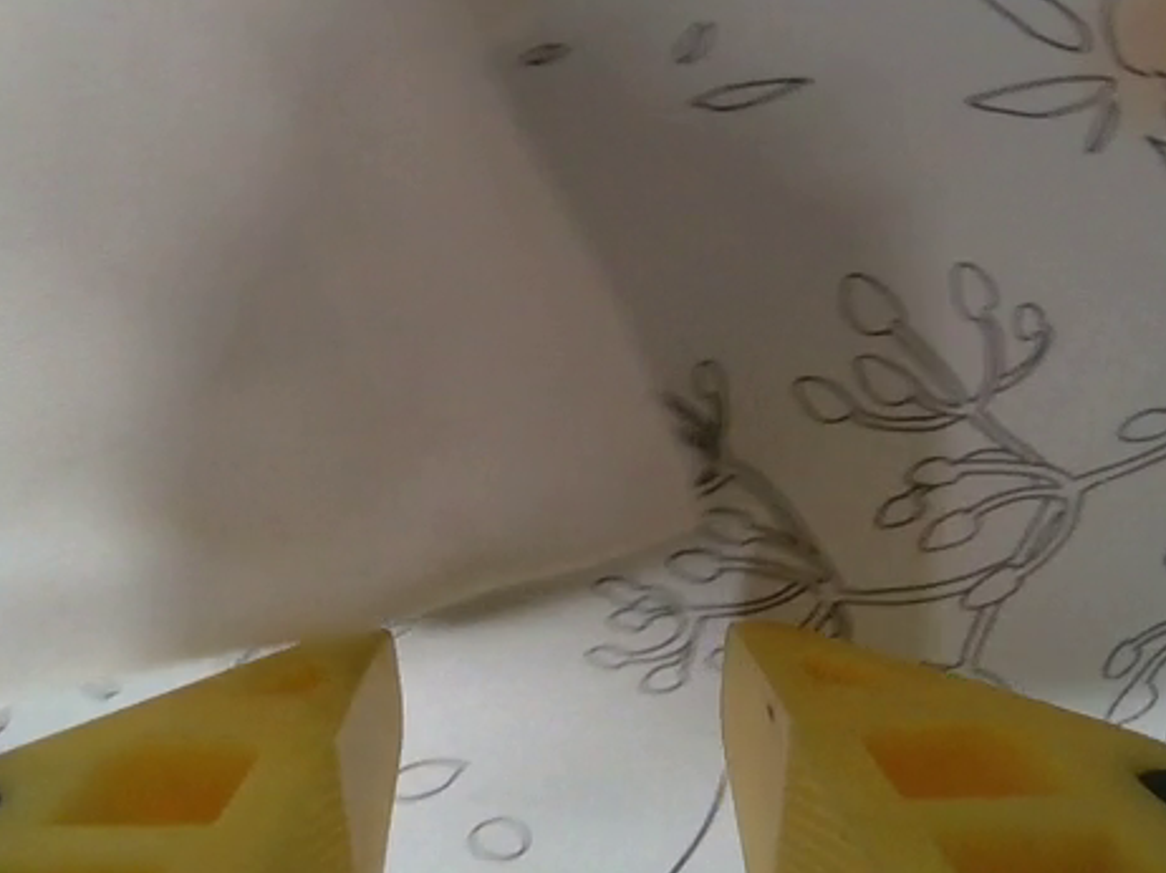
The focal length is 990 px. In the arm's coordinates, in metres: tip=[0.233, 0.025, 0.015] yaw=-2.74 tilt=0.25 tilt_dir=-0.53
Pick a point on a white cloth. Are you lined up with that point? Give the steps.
White cloth: at (180, 321)
Where the gripper would land: (569, 639)
Error right in the picture ≈ -0.036 m
Error up in the picture ≈ 0.033 m
Picture right, in the arm's axes = (cos(yaw), sin(yaw)) = (cos(-2.74), sin(-2.74)) = (-0.920, -0.391)
Picture up, in the arm's axes = (-sin(yaw), cos(yaw)) = (0.391, -0.920)
Move = error right × picture right + error up × picture up = -0.036 × (-0.920, -0.391) + 0.033 × (0.391, -0.920) = (0.046, -0.016) m
Target = tip + move = (0.233, 0.025) + (0.046, -0.016) = (0.279, 0.009) m
Distance to move = √(0.046² + (-0.016)²) = 0.049 m
Lined up (within 0.02 m)? 0.049 ≥ 0.02, so no
